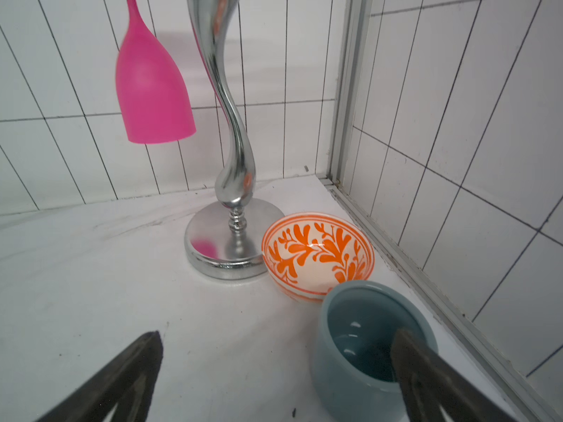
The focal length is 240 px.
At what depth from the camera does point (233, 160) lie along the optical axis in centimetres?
26.7

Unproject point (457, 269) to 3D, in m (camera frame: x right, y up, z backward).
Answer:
(0.222, -0.069, -0.306)

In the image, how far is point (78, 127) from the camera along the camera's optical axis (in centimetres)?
37.3

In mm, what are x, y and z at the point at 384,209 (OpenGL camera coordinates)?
(181, 2, -425)

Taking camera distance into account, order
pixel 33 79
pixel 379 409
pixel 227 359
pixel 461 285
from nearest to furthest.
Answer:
pixel 379 409 < pixel 227 359 < pixel 461 285 < pixel 33 79

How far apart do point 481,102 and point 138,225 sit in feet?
1.547

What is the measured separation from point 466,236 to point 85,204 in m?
0.583

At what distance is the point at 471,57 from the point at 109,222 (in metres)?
0.523

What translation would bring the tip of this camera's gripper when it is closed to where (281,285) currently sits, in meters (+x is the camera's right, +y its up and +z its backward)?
(0.002, -0.015, -0.129)

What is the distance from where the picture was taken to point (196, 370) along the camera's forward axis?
208mm

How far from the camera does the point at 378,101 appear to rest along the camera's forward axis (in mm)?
403

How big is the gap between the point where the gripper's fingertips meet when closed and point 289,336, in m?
0.155

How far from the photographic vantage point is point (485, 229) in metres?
0.277

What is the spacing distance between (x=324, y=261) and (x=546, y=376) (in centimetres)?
22.4

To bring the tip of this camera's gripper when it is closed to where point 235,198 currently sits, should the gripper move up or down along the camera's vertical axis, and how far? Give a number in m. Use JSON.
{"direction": "up", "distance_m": 0.065}

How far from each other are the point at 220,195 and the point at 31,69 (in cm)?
32.8

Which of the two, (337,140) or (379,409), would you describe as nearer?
(379,409)

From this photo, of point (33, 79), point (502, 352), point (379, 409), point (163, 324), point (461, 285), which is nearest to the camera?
point (379, 409)

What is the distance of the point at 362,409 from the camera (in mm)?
154

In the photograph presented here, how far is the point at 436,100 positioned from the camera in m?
0.314

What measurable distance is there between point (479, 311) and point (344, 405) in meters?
0.222

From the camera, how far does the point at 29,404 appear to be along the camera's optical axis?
7.18 inches

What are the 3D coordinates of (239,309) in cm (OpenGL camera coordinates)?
(-4.6, -10.0, -25.7)

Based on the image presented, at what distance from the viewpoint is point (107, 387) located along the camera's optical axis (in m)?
0.066

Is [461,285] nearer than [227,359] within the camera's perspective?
No

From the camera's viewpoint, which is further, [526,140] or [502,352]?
[502,352]

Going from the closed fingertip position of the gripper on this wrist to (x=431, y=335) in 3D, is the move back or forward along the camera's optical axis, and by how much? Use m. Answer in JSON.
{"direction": "forward", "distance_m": 0.064}
